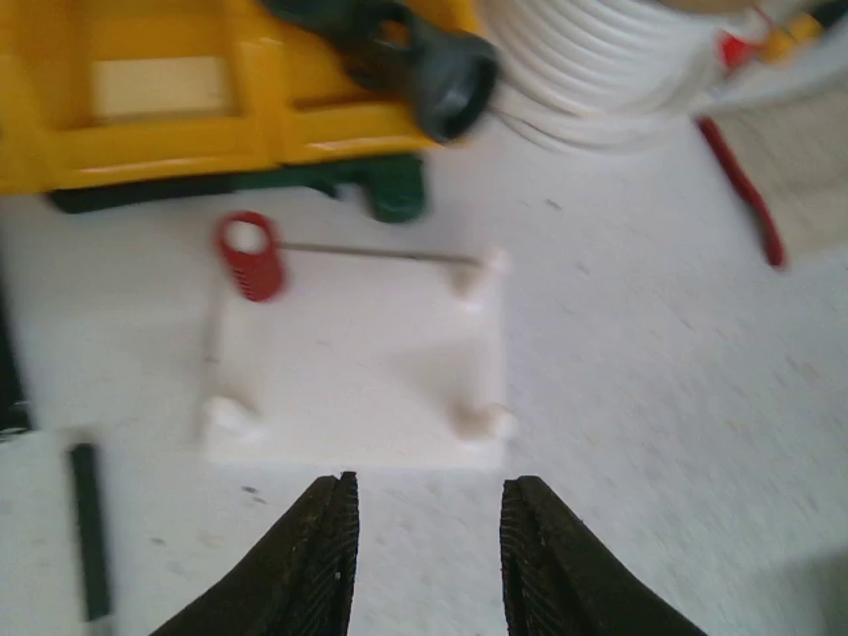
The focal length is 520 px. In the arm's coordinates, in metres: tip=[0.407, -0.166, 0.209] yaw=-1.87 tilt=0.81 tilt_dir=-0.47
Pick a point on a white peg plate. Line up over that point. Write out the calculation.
White peg plate: pixel (358, 384)
Spot straight below the gripper: (375, 509)
Offset right in the picture ~ -0.012 m
Offset up in the picture ~ 0.067 m
Picture right, in the arm's axes = (cos(yaw), sin(yaw)) = (cos(-1.87), sin(-1.87)) = (-0.295, -0.956)
Picture up, in the arm's axes = (-sin(yaw), cos(yaw)) = (0.956, -0.295)
Move = offset right * picture right + offset up * picture up = -0.012 * (-0.295, -0.956) + 0.067 * (0.956, -0.295) = (0.068, -0.008) m
Target = tip + move = (0.407, -0.166) + (0.068, -0.008) = (0.475, -0.174) m
Distance to move = sqrt(0.068**2 + (-0.008)**2) = 0.068 m
Lined up already (within 0.02 m)? 0.068 >= 0.02, so no
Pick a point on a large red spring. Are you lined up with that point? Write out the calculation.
Large red spring: pixel (248, 259)
Spot straight below the gripper: (375, 509)
Offset right in the picture ~ -0.067 m
Offset up in the picture ~ 0.110 m
Picture right, in the arm's axes = (cos(yaw), sin(yaw)) = (cos(-1.87), sin(-1.87)) = (-0.295, -0.956)
Picture up, in the arm's axes = (-sin(yaw), cos(yaw)) = (0.956, -0.295)
Move = offset right * picture right + offset up * picture up = -0.067 * (-0.295, -0.956) + 0.110 * (0.956, -0.295) = (0.125, 0.032) m
Target = tip + move = (0.407, -0.166) + (0.125, 0.032) = (0.532, -0.134) m
Distance to move = sqrt(0.125**2 + 0.032**2) = 0.129 m
Lined up (within 0.02 m)? 0.129 >= 0.02, so no
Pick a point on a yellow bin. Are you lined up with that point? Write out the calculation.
Yellow bin: pixel (159, 151)
Spot straight below the gripper: (375, 509)
Offset right in the picture ~ -0.127 m
Offset up in the picture ~ 0.183 m
Picture right, in the arm's axes = (cos(yaw), sin(yaw)) = (cos(-1.87), sin(-1.87)) = (-0.295, -0.956)
Picture up, in the arm's axes = (-sin(yaw), cos(yaw)) = (0.956, -0.295)
Move = offset right * picture right + offset up * picture up = -0.127 * (-0.295, -0.956) + 0.183 * (0.956, -0.295) = (0.212, 0.067) m
Target = tip + move = (0.407, -0.166) + (0.212, 0.067) = (0.619, -0.099) m
Distance to move = sqrt(0.212**2 + 0.067**2) = 0.222 m
Lined up (within 0.02 m)? 0.222 >= 0.02, so no
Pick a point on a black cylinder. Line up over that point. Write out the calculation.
Black cylinder: pixel (431, 74)
Spot straight below the gripper: (375, 509)
Offset right in the picture ~ 0.015 m
Offset up in the picture ~ 0.207 m
Picture right, in the arm's axes = (cos(yaw), sin(yaw)) = (cos(-1.87), sin(-1.87)) = (-0.295, -0.956)
Picture up, in the arm's axes = (-sin(yaw), cos(yaw)) = (0.956, -0.295)
Move = offset right * picture right + offset up * picture up = 0.015 * (-0.295, -0.956) + 0.207 * (0.956, -0.295) = (0.193, -0.075) m
Target = tip + move = (0.407, -0.166) + (0.193, -0.075) = (0.600, -0.241) m
Distance to move = sqrt(0.193**2 + (-0.075)**2) = 0.207 m
Lined up already (within 0.02 m)? 0.207 >= 0.02, so no
